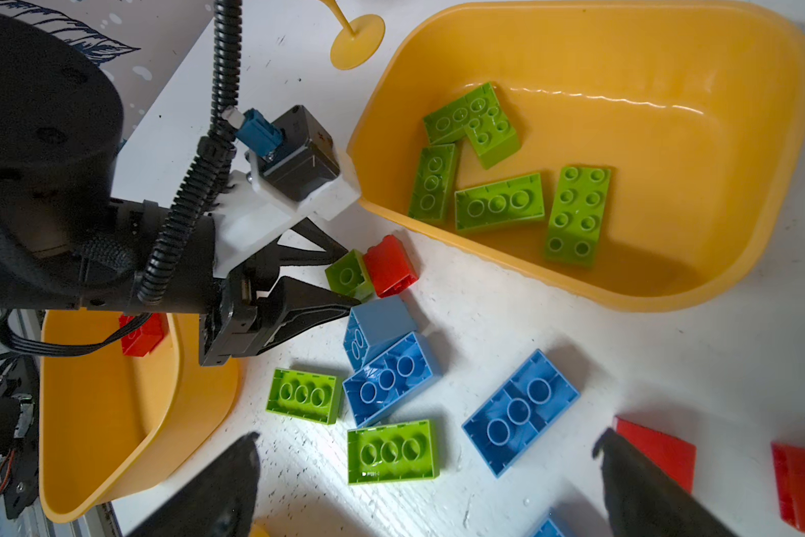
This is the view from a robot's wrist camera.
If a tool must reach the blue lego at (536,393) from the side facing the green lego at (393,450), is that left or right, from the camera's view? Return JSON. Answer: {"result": "left"}
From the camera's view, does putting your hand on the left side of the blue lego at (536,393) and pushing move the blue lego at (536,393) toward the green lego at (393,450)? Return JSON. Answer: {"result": "no"}
